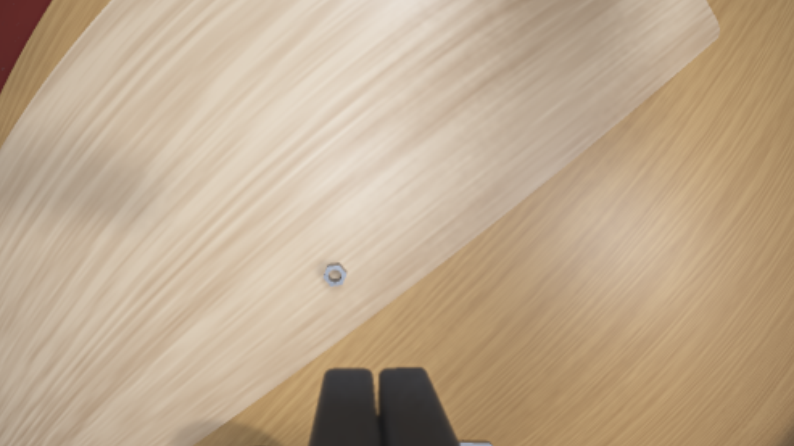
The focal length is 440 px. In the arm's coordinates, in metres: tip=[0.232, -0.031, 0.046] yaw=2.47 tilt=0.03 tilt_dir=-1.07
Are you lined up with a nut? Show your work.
Nut: at (334, 280)
Going straight down, the gripper lands at: (366, 254)
Offset right in the picture ≈ -0.016 m
Offset up in the picture ≈ -0.012 m
Picture right, in the arm's axes = (cos(yaw), sin(yaw)) = (cos(2.47), sin(2.47)) = (-0.783, 0.622)
Picture up, in the arm's axes = (-sin(yaw), cos(yaw)) = (-0.622, -0.783)
Move = offset right × picture right + offset up × picture up = -0.016 × (-0.783, 0.622) + (-0.012) × (-0.622, -0.783) = (0.020, -0.001) m
New position = tip + move = (0.232, -0.031) + (0.020, -0.001) = (0.252, -0.032) m
Length of the move = √(0.020² + (-0.001)²) = 0.02002 m
Lined up (within 0.02 m)? 0.02002 ≥ 0.02, so no
